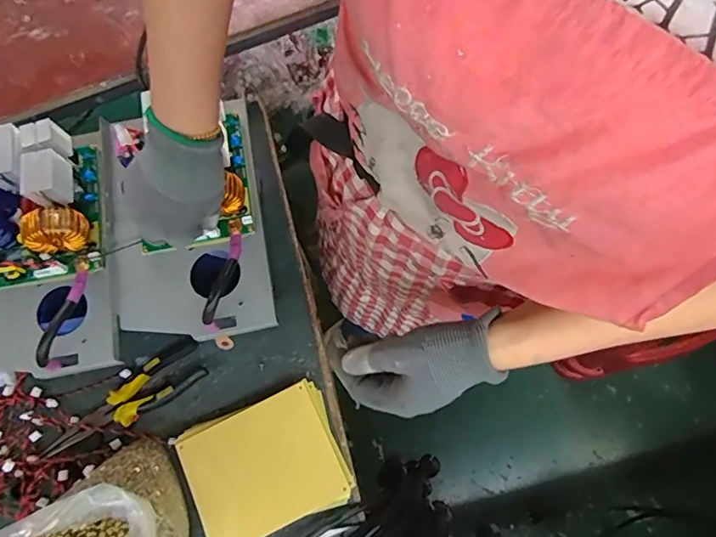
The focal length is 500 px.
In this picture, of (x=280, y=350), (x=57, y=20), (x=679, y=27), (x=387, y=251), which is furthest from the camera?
(x=57, y=20)

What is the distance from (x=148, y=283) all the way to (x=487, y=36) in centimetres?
45.3

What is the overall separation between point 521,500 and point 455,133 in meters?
1.206

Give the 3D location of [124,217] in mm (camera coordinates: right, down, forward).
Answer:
(-259, -57, 558)

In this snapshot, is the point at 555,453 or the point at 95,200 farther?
the point at 555,453

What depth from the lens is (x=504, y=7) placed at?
18.8cm

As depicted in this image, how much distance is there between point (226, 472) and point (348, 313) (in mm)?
284

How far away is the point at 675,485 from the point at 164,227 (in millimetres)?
1268

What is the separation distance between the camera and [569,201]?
22.9 cm

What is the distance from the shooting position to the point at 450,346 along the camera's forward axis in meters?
0.359

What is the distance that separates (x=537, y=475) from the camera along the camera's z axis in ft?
4.027

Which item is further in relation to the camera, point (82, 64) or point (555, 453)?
point (555, 453)

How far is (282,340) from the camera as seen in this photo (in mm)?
599

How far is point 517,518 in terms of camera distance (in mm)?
1182

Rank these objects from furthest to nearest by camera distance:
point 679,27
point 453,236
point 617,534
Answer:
1. point 617,534
2. point 453,236
3. point 679,27

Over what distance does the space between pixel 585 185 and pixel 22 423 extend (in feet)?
2.072

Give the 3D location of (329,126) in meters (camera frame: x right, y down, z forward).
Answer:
(-0.025, -0.126, 0.443)

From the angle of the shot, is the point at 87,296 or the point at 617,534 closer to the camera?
the point at 87,296

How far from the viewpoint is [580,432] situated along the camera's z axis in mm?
1256

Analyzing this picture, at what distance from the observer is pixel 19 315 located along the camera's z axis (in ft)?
1.764

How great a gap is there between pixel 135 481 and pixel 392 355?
0.300m

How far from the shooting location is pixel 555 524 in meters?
1.155

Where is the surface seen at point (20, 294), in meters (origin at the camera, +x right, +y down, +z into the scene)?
(-0.360, 0.028, 0.538)
